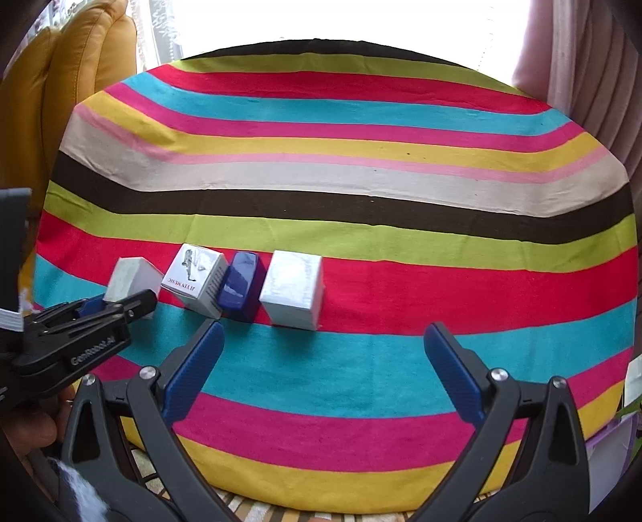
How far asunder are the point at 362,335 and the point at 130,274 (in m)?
0.190

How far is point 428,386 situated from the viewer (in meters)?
0.149

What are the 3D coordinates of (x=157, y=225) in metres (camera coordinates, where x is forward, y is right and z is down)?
(0.243, -0.198, -0.030)

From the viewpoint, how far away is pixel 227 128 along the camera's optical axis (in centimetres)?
35.4

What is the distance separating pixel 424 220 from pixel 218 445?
0.903 ft

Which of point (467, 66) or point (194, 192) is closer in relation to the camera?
point (194, 192)

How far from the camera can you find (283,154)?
1.038 ft

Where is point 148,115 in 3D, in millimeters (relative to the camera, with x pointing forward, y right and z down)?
(288, -295, -225)

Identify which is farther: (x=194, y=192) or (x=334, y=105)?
(x=334, y=105)

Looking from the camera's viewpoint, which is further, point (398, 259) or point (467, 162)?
point (467, 162)

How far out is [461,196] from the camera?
0.269m

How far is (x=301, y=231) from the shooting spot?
234 millimetres

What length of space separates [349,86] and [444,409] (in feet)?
1.564

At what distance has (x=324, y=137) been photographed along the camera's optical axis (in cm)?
34.0

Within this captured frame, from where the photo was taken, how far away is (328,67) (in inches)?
14.48

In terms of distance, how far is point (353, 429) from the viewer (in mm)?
134

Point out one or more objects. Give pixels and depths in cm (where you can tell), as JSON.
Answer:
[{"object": "blue case", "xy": [241, 285], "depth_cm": 16.9}, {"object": "saxophone box", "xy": [197, 279], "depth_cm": 15.5}, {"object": "striped cloth", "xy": [361, 193], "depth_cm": 26.7}, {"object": "yellow cushioned chair", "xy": [72, 72]}, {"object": "white box", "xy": [293, 289], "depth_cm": 14.9}]

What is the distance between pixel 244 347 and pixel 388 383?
108 millimetres
